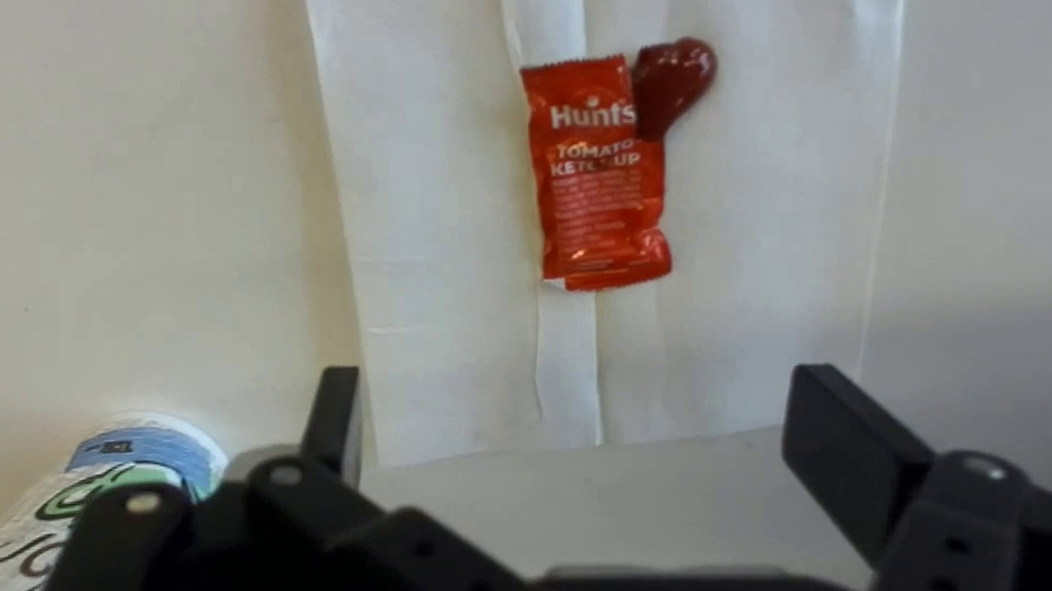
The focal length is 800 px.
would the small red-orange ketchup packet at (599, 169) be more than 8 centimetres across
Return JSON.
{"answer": false}

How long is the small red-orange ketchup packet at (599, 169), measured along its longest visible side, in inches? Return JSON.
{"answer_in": 2.7}

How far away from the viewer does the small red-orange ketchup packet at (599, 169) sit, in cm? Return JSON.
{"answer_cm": 22.9}

